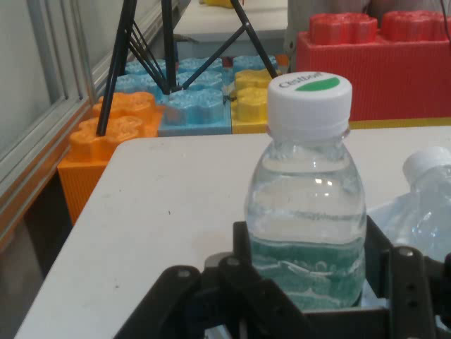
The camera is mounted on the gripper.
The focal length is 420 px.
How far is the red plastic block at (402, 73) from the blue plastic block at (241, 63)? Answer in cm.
About 44.9 cm

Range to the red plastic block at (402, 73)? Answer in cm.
About 80.5 cm

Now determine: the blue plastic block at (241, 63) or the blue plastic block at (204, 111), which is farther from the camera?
The blue plastic block at (241, 63)

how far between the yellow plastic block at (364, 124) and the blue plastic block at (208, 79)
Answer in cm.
About 37.3 cm

